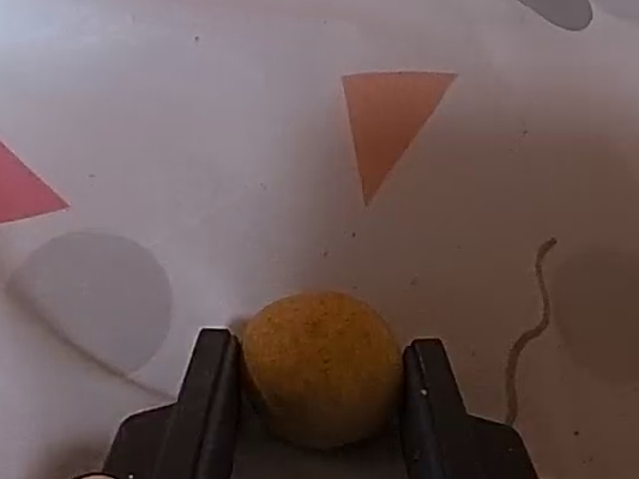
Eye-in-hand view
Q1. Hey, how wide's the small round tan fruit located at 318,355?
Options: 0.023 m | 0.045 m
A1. 0.023 m

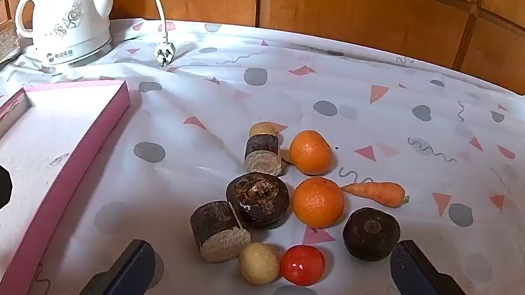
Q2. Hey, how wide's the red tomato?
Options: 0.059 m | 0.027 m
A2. 0.027 m

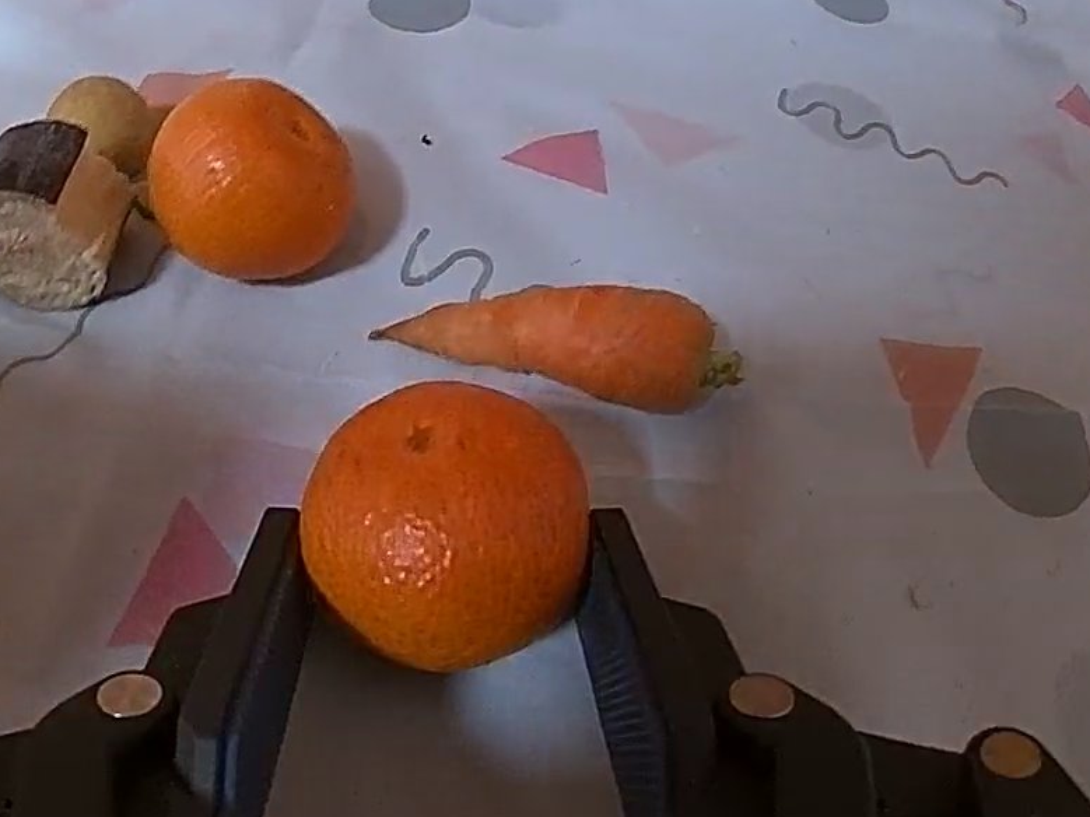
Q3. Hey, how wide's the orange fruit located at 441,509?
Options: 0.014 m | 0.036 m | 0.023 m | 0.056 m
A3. 0.036 m

